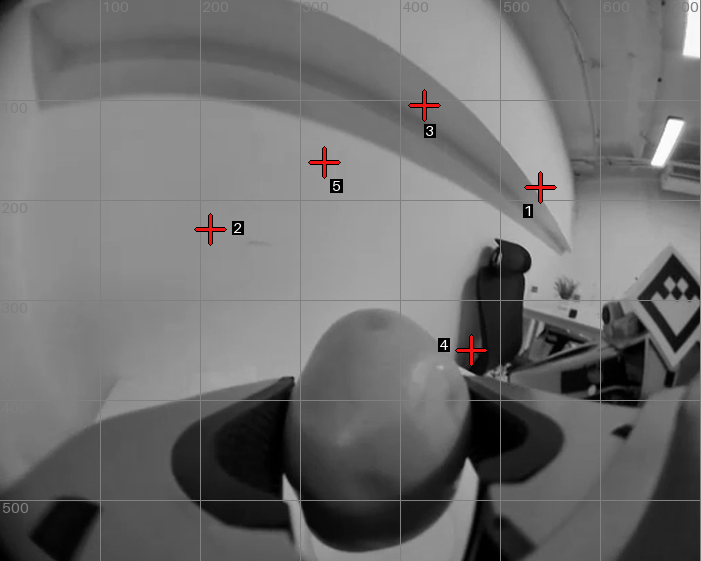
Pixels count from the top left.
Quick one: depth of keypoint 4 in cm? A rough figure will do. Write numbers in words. ninety-five centimetres
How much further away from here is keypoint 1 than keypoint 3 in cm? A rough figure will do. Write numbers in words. thirty-seven centimetres
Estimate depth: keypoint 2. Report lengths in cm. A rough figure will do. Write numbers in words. thirty-five centimetres
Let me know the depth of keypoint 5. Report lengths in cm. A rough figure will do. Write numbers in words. forty-two centimetres
